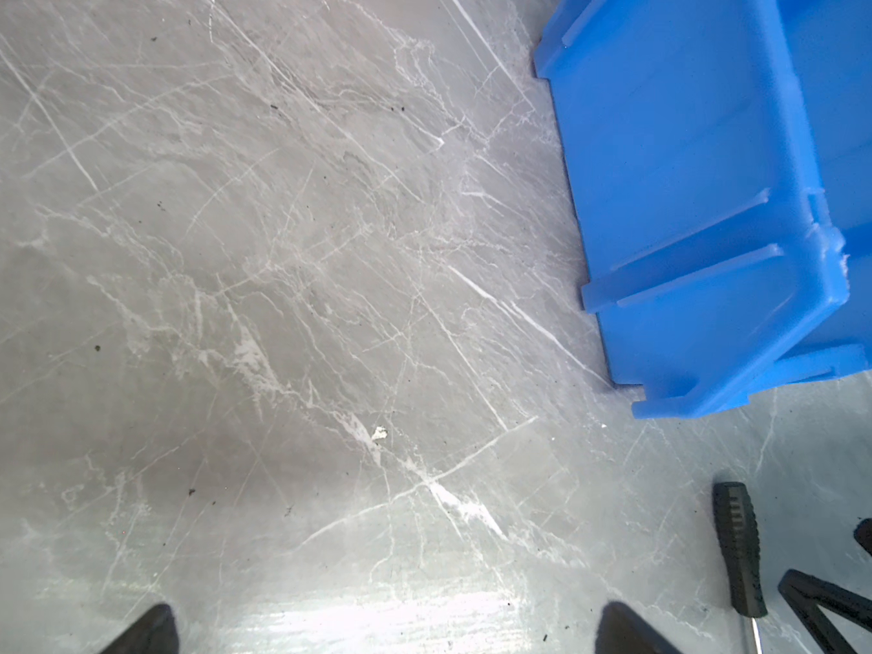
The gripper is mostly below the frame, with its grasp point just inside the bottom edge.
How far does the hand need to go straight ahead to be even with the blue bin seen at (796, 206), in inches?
3.9 in

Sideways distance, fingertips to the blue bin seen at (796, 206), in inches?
right by 5.6 in

